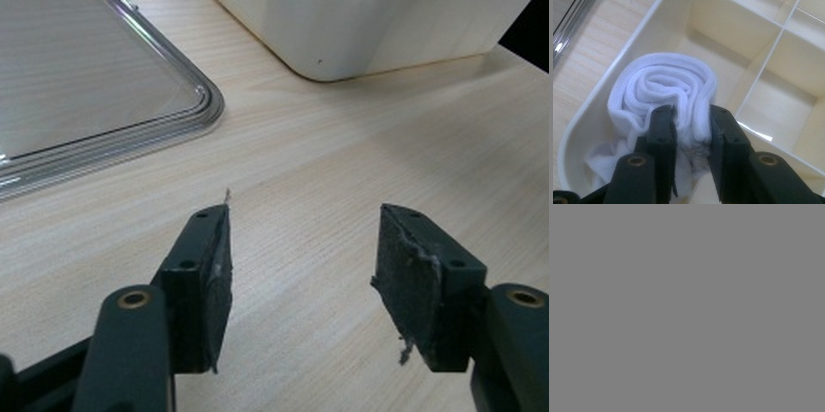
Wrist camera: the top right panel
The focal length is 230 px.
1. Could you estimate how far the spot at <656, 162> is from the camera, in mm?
73 mm
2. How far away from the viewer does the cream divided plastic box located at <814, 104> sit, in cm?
18.2 cm
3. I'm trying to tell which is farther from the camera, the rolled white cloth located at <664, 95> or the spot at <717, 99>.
The spot at <717, 99>
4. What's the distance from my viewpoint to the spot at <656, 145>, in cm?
7.2 cm
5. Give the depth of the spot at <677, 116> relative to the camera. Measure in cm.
9.1 cm
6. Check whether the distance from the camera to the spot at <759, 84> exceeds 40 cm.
No
